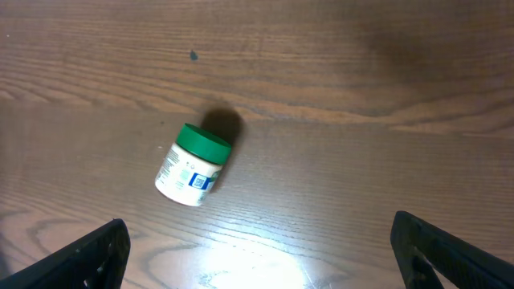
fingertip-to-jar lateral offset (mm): 67 left
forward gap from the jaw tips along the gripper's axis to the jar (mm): 186
